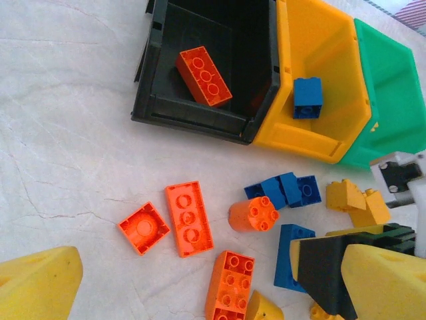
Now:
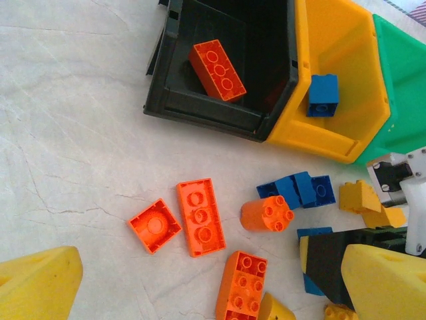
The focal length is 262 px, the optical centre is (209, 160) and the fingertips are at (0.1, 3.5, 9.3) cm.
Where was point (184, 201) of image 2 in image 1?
[172, 204]
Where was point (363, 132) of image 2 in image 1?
[346, 133]
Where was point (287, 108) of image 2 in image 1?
[271, 111]
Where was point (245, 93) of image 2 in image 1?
[231, 97]
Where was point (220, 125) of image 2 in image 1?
[207, 129]
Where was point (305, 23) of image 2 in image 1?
[286, 29]
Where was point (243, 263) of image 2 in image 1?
[231, 262]
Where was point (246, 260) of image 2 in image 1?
[234, 259]
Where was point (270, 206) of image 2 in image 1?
[256, 207]
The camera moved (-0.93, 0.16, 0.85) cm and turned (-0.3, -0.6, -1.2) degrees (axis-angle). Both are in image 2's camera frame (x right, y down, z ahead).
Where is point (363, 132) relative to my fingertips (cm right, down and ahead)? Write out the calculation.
Same point in image 1: (346, 133)
Lens distortion: small
Corrected for the turn = (346, 133) rotated by (0.3, 0.6, 1.2) degrees = (350, 134)
Disparity in x = 350 - 363 = -13 px
Pixels from centre = 350 - 209 = 141 px
Depth = (focal length · move right - pixels from centre · move ahead) / disparity = (262 · (-0.93) - 141 · 0.85) / (-13) = (-243.66 - 119.85) / (-13) = -363.51 / (-13) = 28.0 cm
Right of the camera ≈ 16.6 cm
Down from the camera ≈ -3.1 cm
Offset = (right, down, depth) - fingertips = (16.6, -3.1, 28.0) - (0.1, 3.5, 9.3) = (16.5, -6.6, 18.7) cm
Between the fingers? no
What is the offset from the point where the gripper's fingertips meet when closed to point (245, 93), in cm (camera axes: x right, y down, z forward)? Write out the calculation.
Same point in image 1: (231, 97)
Lens distortion: small
Corrected for the turn = (231, 97) rotated by (0.3, 0.6, 1.2) degrees = (235, 96)
Disparity in x = 235 - 245 = -10 px
Pixels from centre = 235 - 209 = 26 px
Depth = (focal length · move right - pixels from centre · move ahead) / disparity = (262 · (-0.93) - 26 · 0.85) / (-10) = (-243.66 - 22.1) / (-10) = -265.76 / (-10) = 26.6 cm
Right of the camera = (x - centre x) · depth / focal length = (245 - 209) · 26.6 / 262 = 3.7 cm
Down from the camera = (y - centre y) · depth / focal length = (93 - 160) · 26.6 / 262 = -6.8 cm
Offset = (right, down, depth) - fingertips = (3.7, -6.8, 26.6) - (0.1, 3.5, 9.3) = (3.6, -10.3, 17.3) cm
Between the fingers? no
